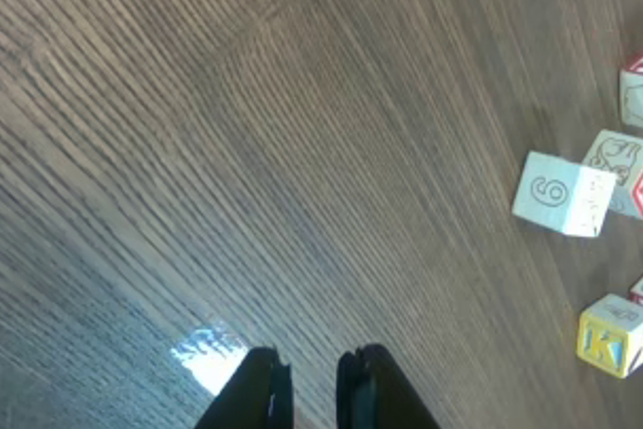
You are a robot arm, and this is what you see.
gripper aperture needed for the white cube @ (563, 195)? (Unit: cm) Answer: about 3.7cm
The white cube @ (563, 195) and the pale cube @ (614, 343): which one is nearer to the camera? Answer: the white cube
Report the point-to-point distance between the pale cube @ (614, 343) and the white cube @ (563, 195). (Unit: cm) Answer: about 12.8cm
